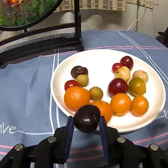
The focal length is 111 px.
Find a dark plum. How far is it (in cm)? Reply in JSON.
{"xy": [86, 118], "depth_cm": 10.9}
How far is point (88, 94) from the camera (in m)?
0.187
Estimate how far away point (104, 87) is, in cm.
24.8
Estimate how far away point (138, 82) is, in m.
0.205
